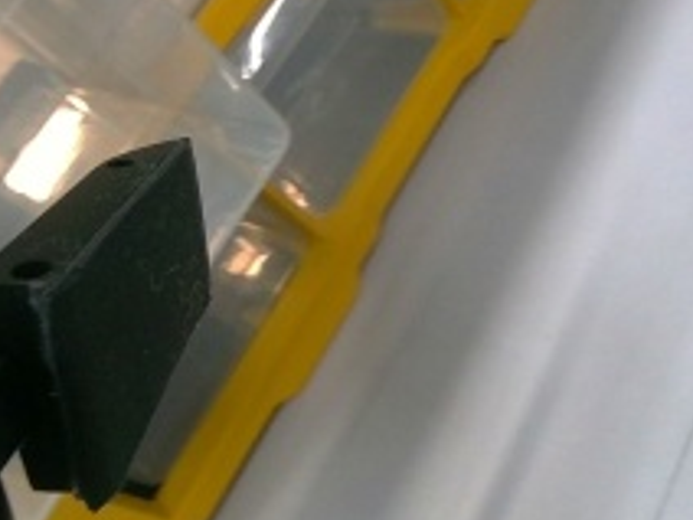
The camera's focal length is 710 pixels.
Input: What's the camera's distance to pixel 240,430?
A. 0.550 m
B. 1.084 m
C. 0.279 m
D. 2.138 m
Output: C. 0.279 m
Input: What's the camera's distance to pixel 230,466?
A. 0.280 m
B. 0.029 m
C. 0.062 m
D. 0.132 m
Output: A. 0.280 m
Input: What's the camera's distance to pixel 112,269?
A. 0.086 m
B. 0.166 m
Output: A. 0.086 m
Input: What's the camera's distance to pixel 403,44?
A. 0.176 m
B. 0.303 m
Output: B. 0.303 m
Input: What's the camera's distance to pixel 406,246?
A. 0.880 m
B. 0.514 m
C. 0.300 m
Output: C. 0.300 m
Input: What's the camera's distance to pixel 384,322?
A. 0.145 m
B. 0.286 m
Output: B. 0.286 m
